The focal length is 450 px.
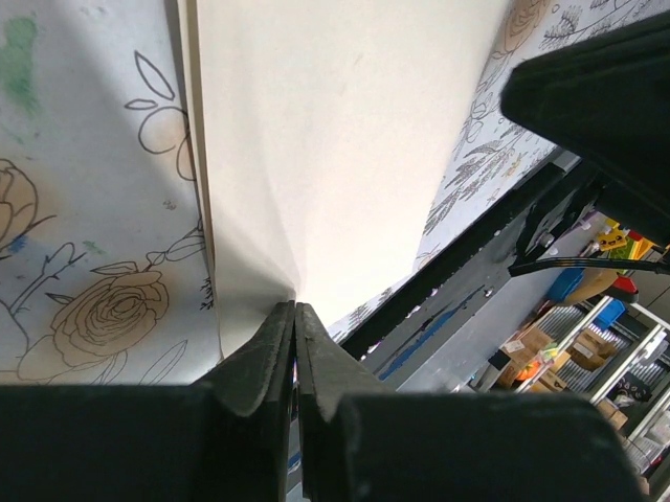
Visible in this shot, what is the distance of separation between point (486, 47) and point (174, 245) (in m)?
0.11

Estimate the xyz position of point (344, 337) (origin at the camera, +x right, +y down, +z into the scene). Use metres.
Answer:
(0.004, 0.040, 0.211)

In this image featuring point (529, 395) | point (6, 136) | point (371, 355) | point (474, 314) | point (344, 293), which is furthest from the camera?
point (474, 314)

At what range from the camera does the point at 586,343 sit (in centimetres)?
379.1

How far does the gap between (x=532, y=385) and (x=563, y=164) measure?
12.297 ft

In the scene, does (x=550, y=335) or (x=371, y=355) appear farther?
(x=550, y=335)

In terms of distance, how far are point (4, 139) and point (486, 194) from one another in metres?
0.20

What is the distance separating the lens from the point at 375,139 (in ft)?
0.42

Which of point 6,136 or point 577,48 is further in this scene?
point 577,48

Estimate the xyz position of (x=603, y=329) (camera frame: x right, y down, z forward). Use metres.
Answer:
(2.199, 0.652, 3.867)

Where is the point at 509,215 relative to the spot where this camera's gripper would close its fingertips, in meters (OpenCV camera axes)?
(0.122, -0.042, 0.139)

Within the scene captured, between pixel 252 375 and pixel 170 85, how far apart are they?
2.11 inches

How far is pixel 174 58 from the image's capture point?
0.233 feet

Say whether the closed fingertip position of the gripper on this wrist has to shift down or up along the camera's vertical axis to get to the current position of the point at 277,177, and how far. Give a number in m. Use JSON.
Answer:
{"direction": "up", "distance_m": 0.038}

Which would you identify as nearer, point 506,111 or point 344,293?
point 506,111

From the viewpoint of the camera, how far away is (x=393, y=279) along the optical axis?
20.5 cm

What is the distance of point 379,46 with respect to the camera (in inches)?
4.13

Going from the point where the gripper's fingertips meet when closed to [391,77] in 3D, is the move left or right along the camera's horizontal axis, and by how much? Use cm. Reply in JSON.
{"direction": "right", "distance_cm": 2.9}

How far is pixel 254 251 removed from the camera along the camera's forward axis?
11.8 cm

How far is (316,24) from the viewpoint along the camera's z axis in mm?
88

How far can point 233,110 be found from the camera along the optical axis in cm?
8.5

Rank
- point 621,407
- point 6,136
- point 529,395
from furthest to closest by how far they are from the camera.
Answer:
point 621,407 > point 6,136 > point 529,395

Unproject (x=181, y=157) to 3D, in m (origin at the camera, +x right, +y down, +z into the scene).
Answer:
(-0.029, -0.018, 0.083)

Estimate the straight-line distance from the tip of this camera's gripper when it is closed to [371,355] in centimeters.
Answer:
11.9

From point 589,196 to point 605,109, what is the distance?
25.6cm

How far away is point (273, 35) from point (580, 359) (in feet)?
14.04

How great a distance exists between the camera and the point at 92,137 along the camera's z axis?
0.226ft
